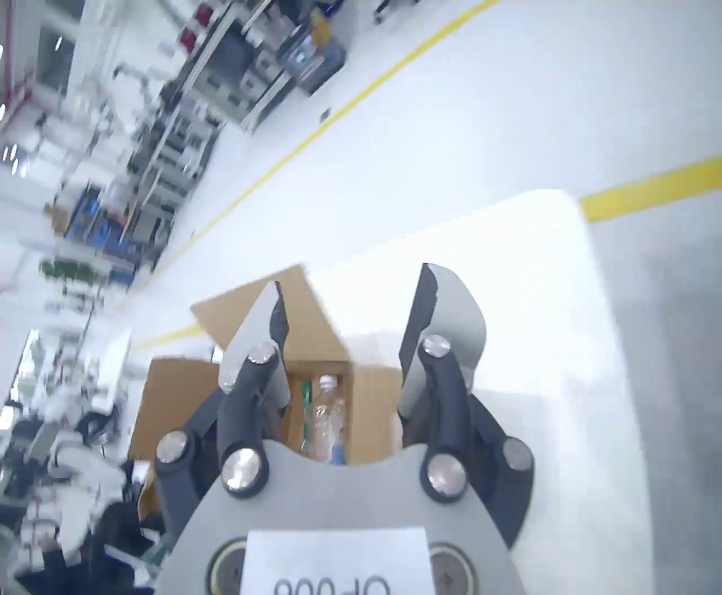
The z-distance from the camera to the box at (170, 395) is 43.2cm.
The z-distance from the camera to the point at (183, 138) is 466.6cm.
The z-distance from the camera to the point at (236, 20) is 280.3cm.
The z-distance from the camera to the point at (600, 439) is 24.7cm.
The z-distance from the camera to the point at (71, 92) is 436.2cm.
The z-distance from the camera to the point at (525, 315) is 32.7cm.
